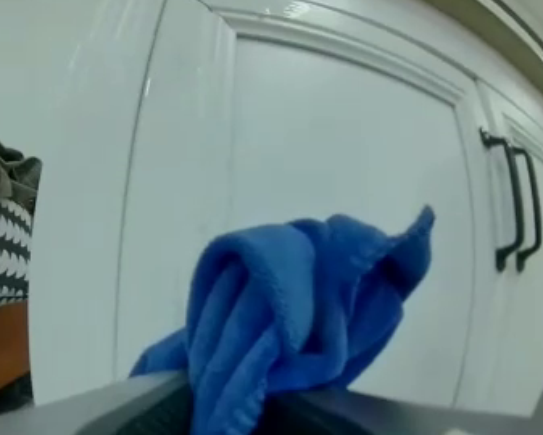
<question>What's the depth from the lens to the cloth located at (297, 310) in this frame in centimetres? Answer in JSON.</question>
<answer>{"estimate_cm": 7.7}</answer>
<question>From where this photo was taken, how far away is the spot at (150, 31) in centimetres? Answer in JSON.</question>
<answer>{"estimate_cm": 12.2}</answer>
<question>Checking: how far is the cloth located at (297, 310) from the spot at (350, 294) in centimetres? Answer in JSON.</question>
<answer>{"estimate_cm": 2.1}</answer>
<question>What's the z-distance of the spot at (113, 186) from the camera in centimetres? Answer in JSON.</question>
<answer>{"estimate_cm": 10.3}</answer>
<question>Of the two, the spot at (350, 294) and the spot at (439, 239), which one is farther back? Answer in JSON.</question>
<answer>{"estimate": "spot at (439, 239)"}</answer>
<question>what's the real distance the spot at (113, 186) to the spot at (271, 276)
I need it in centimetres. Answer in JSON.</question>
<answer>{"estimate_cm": 8.8}</answer>
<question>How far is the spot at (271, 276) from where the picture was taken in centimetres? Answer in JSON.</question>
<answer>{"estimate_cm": 7.6}</answer>
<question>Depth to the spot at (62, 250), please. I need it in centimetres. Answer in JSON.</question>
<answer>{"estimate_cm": 9.0}</answer>
